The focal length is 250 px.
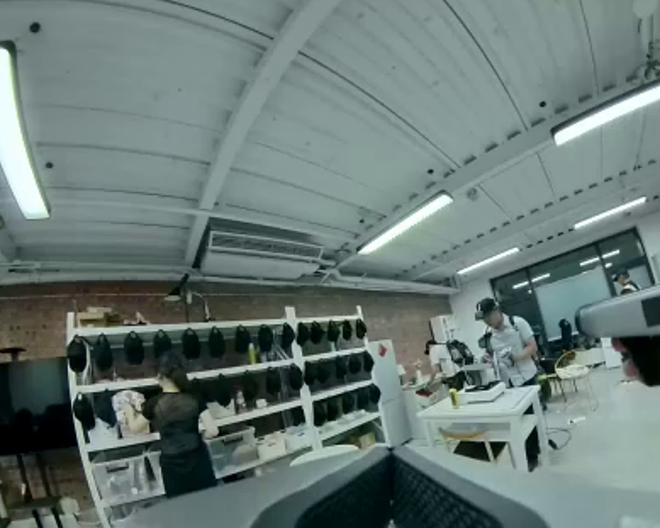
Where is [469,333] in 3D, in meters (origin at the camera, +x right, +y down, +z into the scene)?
(3.051, 1.468, 4.932)

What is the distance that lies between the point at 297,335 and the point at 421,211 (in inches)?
66.94

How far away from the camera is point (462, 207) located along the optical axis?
2.896 metres

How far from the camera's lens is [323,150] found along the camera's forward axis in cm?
197.6

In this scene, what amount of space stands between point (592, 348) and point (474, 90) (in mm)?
4681

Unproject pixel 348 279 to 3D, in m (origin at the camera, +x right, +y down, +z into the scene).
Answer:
(0.257, 0.210, 3.587)

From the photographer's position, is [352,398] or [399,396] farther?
[399,396]

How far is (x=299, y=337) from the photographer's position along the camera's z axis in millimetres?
2557

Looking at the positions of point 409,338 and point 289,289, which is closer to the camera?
point 289,289

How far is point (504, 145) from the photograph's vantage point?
1.872 metres

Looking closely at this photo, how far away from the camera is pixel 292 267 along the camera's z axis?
3.109 metres

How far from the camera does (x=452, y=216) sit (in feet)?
10.081

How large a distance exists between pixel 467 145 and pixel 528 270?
3.884 metres

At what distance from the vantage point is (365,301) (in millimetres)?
4138

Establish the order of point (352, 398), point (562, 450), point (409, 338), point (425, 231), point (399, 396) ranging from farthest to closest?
point (409, 338) > point (425, 231) > point (399, 396) > point (352, 398) > point (562, 450)

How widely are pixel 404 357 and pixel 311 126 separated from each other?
3733mm

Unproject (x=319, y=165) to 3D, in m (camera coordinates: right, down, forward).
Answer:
(-0.096, -0.806, 2.121)

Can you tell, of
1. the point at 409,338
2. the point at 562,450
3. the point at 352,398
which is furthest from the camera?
the point at 409,338

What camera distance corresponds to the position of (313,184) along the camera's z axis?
91.65 inches

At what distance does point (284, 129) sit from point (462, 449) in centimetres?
261.4

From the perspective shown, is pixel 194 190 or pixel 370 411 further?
pixel 370 411

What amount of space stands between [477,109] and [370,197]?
1275 mm

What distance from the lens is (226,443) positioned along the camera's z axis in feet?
5.653
